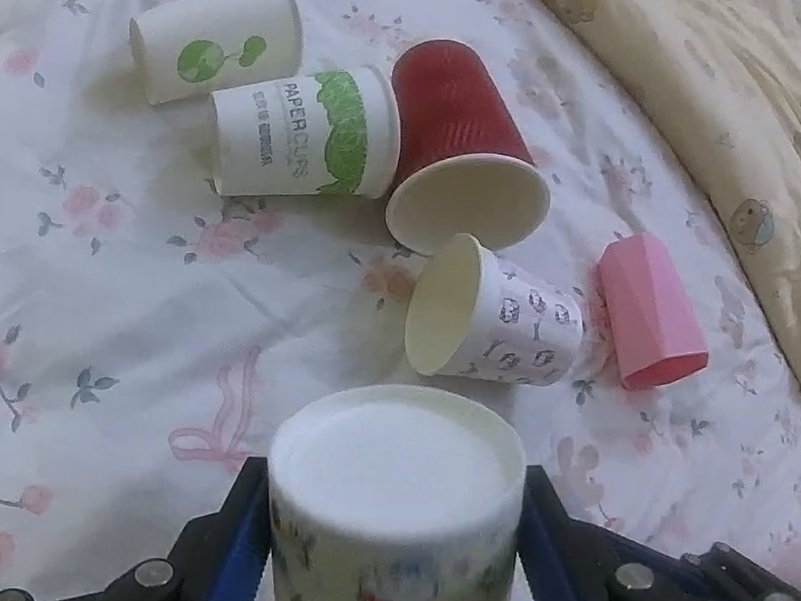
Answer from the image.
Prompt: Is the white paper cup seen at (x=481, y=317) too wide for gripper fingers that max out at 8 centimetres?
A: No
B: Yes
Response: A

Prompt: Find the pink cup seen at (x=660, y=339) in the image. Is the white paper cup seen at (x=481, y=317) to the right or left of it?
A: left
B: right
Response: A

